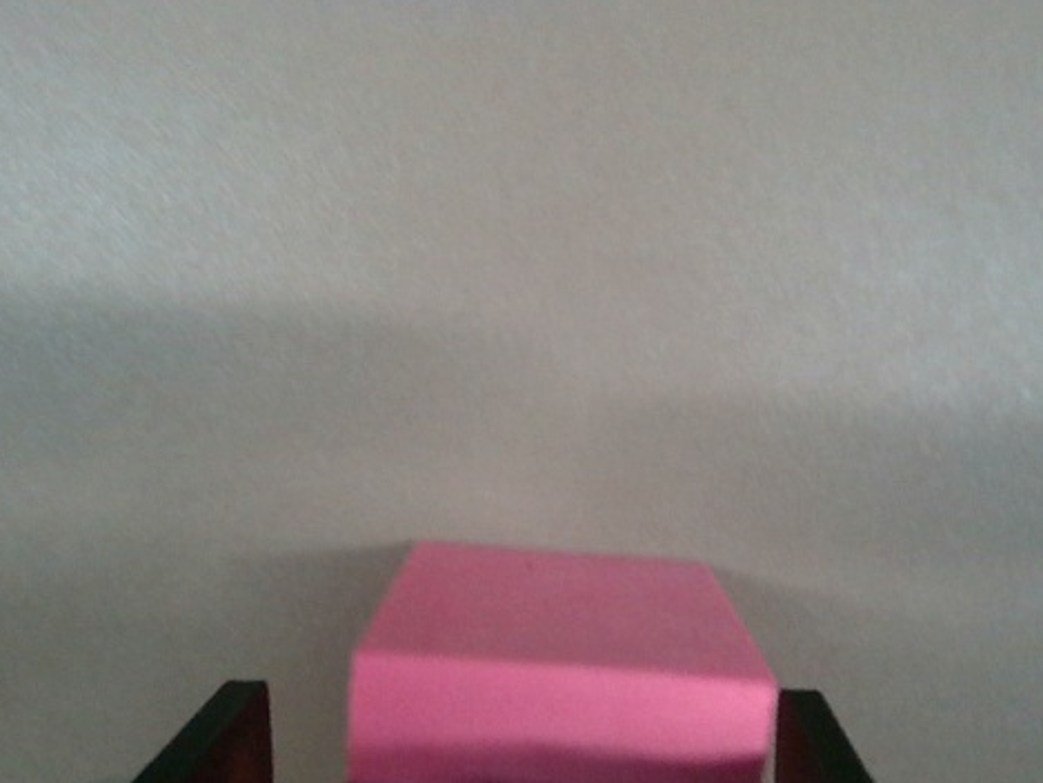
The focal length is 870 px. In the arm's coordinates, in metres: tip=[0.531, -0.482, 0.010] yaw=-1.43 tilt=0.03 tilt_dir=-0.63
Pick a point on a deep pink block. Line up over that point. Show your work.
Deep pink block: at (559, 746)
Where the gripper would land: (524, 733)
Offset right in the picture ≈ 0.008 m
Offset up in the picture ≈ 0.018 m
Picture right, in the arm's axes = (cos(yaw), sin(yaw)) = (cos(-1.43), sin(-1.43)) = (0.140, -0.990)
Picture up, in the arm's axes = (-sin(yaw), cos(yaw)) = (0.990, 0.140)
Move = offset right · picture right + offset up · picture up = 0.008 · (0.140, -0.990) + 0.018 · (0.990, 0.140) = (0.019, -0.005) m
Goal = tip + move = (0.531, -0.482) + (0.019, -0.005) = (0.550, -0.487) m
Length of the move = √(0.019² + (-0.005)²) = 0.01965 m
Already lined up (within 0.02 m)? 0.01965 < 0.02, so yes
